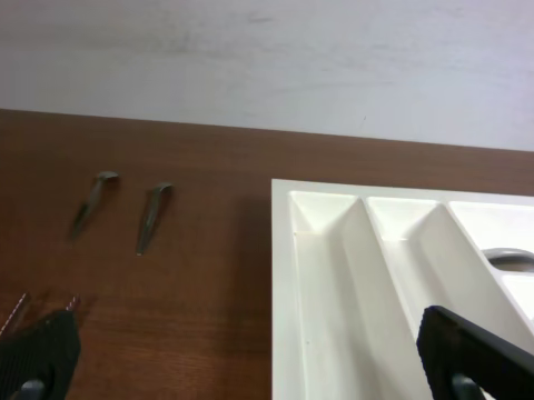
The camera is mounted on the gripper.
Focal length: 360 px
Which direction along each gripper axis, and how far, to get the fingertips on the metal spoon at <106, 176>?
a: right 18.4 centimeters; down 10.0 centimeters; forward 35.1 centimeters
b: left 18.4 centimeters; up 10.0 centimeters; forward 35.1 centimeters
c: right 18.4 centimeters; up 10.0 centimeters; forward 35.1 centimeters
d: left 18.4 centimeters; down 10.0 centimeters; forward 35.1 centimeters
d
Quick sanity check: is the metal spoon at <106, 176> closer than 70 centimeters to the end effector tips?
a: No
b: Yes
b
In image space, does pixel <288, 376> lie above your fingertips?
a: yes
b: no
b
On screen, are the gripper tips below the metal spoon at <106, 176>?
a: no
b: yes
b
